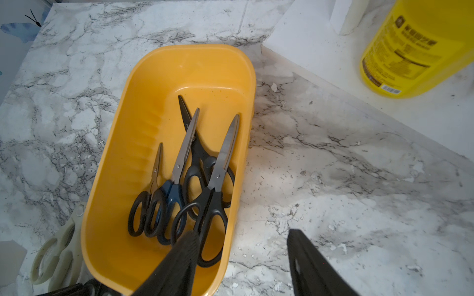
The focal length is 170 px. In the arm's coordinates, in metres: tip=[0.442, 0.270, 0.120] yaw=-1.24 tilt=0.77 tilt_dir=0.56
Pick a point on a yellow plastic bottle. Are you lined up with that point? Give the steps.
Yellow plastic bottle: pixel (415, 51)
Spot straight below the gripper: (257, 219)
Gap right in the picture ~ 0.130 m
Gap up in the picture ~ 0.122 m
Picture right, in the arm's axes = (cos(yaw), sin(yaw)) = (cos(-1.24), sin(-1.24)) = (0.325, -0.946)
Picture up, in the arm's axes = (-sin(yaw), cos(yaw)) = (0.946, 0.325)
Move = gap right * picture right + gap up * picture up = 0.130 * (0.325, -0.946) + 0.122 * (0.946, 0.325) = (0.158, -0.083) m
New position = tip + move = (0.442, 0.270) + (0.158, -0.083) = (0.600, 0.187) m
Distance to move = sqrt(0.158**2 + (-0.083)**2) = 0.178 m
Lined up (within 0.02 m)? 0.178 >= 0.02, so no
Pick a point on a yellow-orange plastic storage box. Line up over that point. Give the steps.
Yellow-orange plastic storage box: pixel (133, 143)
Spot straight below the gripper: (257, 219)
Gap right in the picture ~ -0.154 m
Gap up in the picture ~ 0.085 m
Picture right, in the arm's axes = (cos(yaw), sin(yaw)) = (cos(-1.24), sin(-1.24)) = (0.325, -0.946)
Picture up, in the arm's axes = (-sin(yaw), cos(yaw)) = (0.946, 0.325)
Move = gap right * picture right + gap up * picture up = -0.154 * (0.325, -0.946) + 0.085 * (0.946, 0.325) = (0.030, 0.173) m
New position = tip + move = (0.442, 0.270) + (0.030, 0.173) = (0.472, 0.443) m
Distance to move = sqrt(0.030**2 + 0.173**2) = 0.176 m
Lined up already (within 0.02 m)? 0.176 >= 0.02, so no
